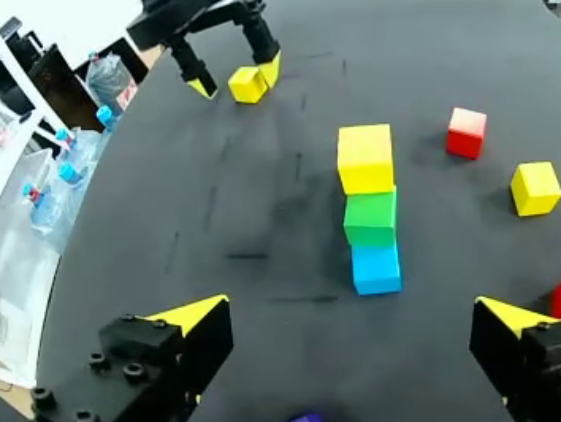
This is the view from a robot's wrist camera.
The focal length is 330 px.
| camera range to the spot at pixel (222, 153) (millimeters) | 347 |
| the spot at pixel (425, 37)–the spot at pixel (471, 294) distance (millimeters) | 328 |
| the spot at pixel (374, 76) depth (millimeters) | 340 |
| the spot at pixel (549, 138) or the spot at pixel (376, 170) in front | spot at pixel (376, 170) |
